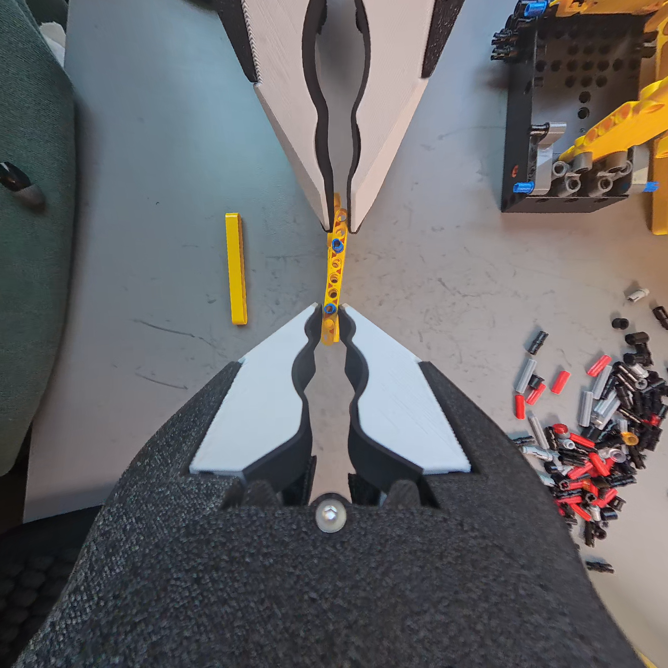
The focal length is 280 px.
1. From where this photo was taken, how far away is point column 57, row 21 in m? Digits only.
0.195
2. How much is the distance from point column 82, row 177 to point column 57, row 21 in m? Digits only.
0.118
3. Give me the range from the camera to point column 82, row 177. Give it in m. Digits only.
0.184
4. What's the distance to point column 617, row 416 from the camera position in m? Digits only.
0.188
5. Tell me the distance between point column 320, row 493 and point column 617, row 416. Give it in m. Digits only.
0.208
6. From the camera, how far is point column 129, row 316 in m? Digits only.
0.191
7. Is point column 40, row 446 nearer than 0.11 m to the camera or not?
No
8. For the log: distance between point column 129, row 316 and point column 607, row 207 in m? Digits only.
0.322
